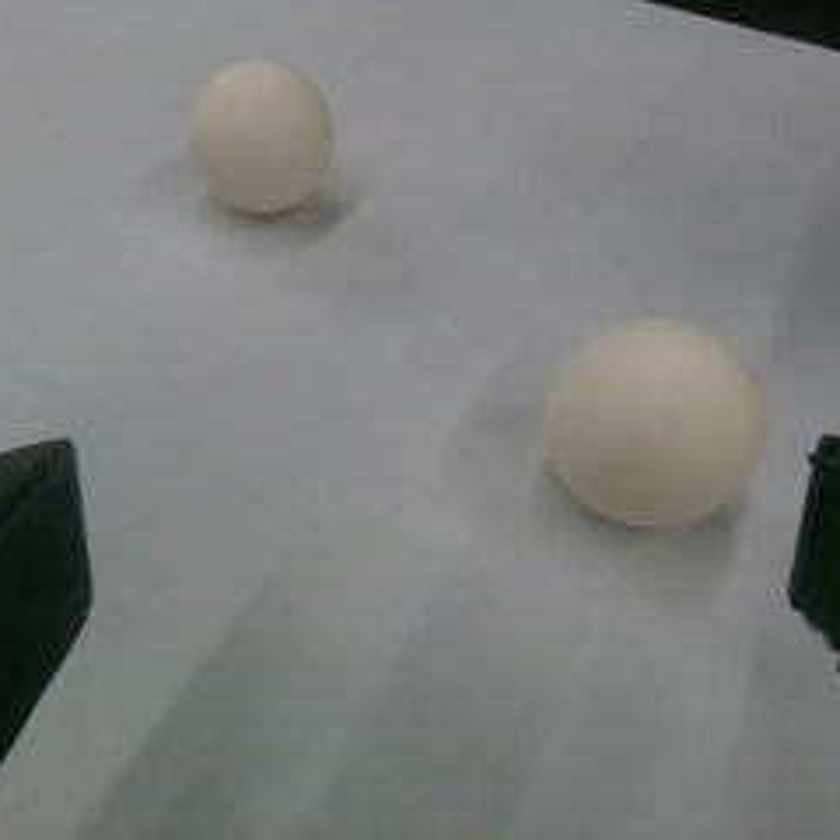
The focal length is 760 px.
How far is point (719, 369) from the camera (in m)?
0.132
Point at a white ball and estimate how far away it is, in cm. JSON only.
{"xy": [656, 411], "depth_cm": 13.1}
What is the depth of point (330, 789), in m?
0.117
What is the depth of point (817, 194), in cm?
25.5
